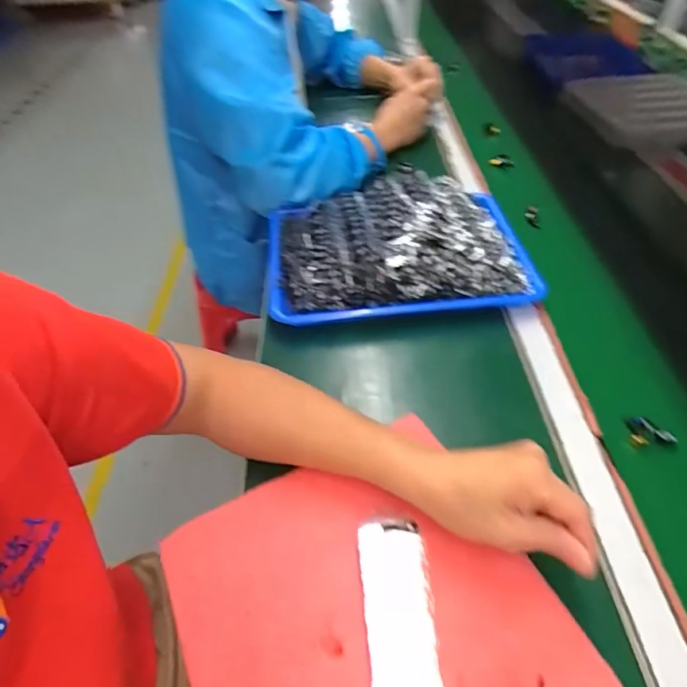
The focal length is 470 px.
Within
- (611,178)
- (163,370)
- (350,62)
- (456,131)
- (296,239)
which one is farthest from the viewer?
(611,178)

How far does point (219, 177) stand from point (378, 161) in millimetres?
278

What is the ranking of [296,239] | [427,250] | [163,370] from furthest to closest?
1. [296,239]
2. [427,250]
3. [163,370]

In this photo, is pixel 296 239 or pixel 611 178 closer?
pixel 296 239

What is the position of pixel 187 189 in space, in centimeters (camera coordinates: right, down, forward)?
(-30.6, -30.1, 92.4)

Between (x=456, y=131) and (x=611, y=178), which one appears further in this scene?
(x=611, y=178)

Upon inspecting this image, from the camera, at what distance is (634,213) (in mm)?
1650

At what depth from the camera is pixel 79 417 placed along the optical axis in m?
0.321

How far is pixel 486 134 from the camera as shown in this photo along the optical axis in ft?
3.075

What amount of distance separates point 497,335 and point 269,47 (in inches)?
21.12

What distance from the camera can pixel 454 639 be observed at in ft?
1.135

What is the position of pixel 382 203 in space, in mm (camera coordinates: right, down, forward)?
(51, -182, 617)

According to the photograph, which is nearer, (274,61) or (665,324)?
(274,61)

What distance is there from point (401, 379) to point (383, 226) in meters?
0.195

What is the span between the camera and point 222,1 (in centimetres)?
66.9

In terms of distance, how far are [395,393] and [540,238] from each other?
0.421m

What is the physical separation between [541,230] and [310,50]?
2.201 ft

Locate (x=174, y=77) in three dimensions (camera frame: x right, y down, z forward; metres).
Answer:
(-0.274, -0.431, 0.766)

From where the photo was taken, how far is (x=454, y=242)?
554mm

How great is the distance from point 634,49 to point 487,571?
4.856ft

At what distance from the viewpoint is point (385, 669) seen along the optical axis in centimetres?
32.3

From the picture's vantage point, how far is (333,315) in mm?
555

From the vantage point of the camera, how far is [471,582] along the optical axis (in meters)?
0.368
